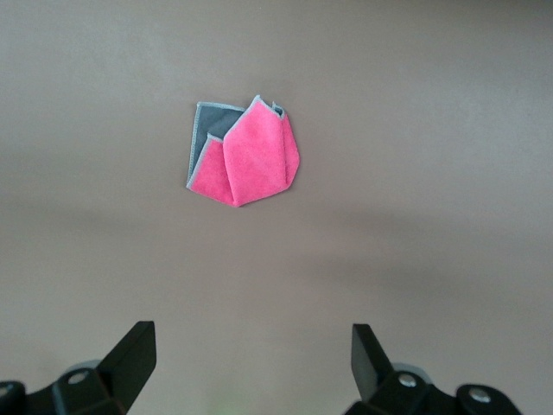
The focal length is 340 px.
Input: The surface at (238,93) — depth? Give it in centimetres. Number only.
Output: 50.2
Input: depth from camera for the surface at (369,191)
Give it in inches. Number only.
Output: 21.0
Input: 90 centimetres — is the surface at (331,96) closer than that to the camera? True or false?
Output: true
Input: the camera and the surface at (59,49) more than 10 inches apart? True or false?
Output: true
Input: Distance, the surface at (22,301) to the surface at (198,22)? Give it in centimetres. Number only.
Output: 55.8
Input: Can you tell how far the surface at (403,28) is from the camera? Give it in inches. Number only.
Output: 18.8
